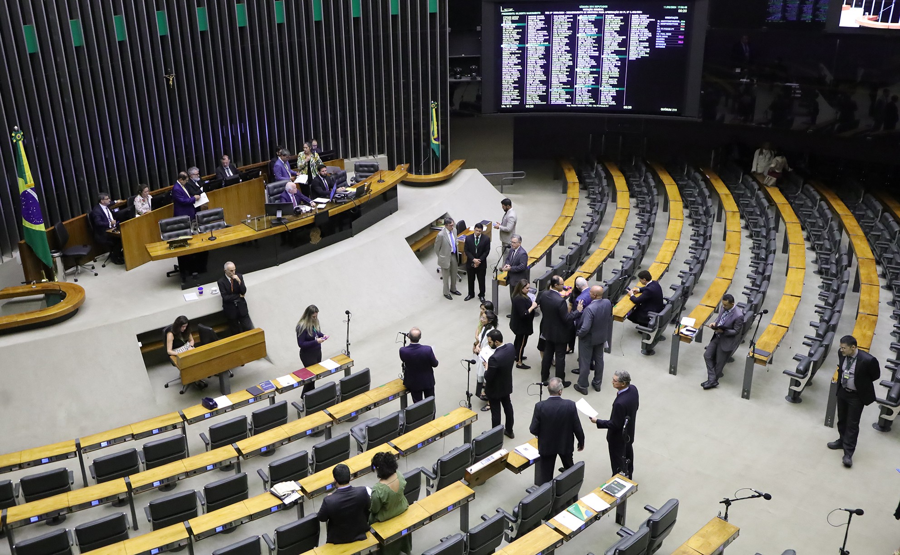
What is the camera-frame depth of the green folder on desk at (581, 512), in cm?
590.6
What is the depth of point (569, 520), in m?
5.820
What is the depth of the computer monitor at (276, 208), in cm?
1036.7
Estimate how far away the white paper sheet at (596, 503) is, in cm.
600.0
